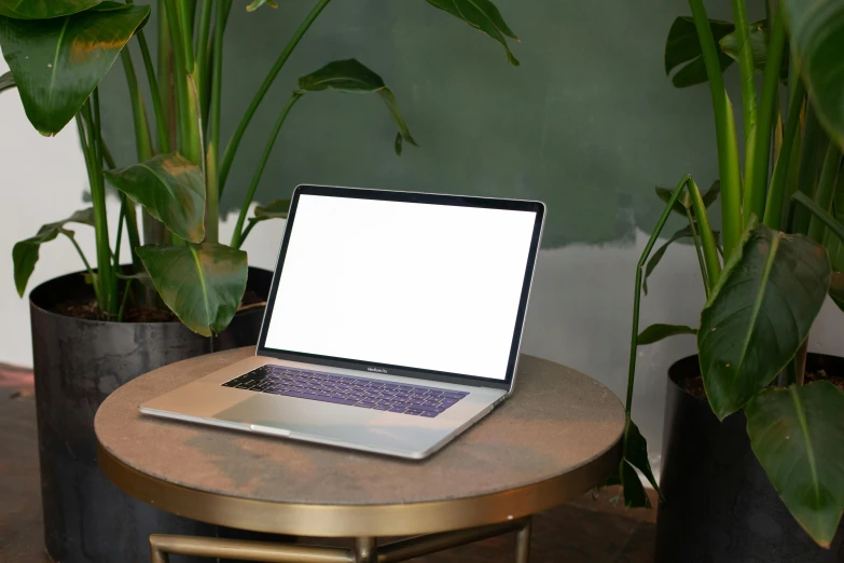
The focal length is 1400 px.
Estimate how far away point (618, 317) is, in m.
2.340
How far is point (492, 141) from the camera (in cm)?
235.3
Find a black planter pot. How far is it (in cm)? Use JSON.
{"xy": [77, 402], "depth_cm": 196.7}
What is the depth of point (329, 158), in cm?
251.4
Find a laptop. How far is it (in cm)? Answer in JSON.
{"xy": [379, 321], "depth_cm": 166.9}
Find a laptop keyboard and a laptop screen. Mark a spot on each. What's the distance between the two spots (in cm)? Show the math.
Laptop keyboard: pixel (348, 389), depth ≈ 156.1 cm
Laptop screen: pixel (402, 283), depth ≈ 167.9 cm
Offset across the image ≈ 13.3 cm
Depth offset = 167.9 - 156.1 = 11.8 cm
Total distance = sqrt(offset across the image^2 + depth offset^2) = sqrt(13.3^2 + 11.8^2) = 17.8 cm
